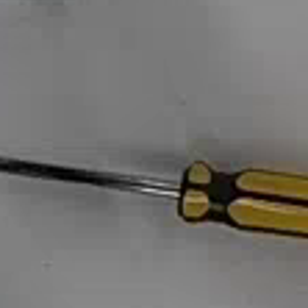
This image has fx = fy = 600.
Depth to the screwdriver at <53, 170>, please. around 198 mm
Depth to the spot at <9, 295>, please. around 218 mm
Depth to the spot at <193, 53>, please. around 193 mm
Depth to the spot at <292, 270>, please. around 205 mm
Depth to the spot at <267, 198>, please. around 182 mm
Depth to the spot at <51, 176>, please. around 198 mm
